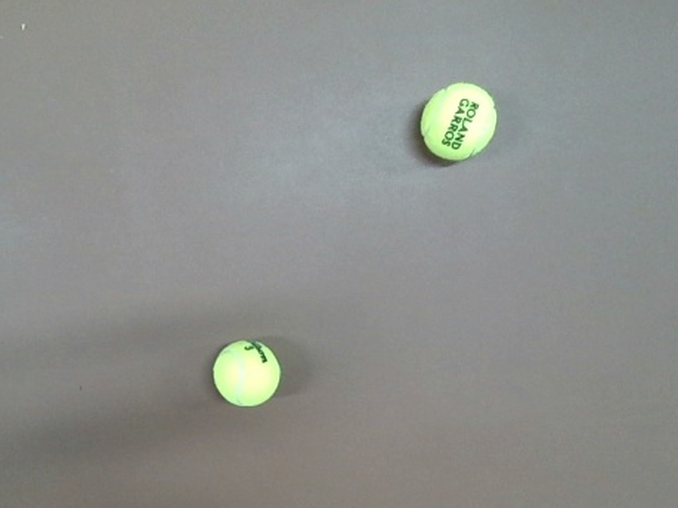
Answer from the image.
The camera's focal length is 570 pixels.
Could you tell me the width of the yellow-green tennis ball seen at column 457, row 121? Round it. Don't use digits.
Seven centimetres

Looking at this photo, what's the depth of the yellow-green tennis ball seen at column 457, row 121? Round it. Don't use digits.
Fifty-one centimetres

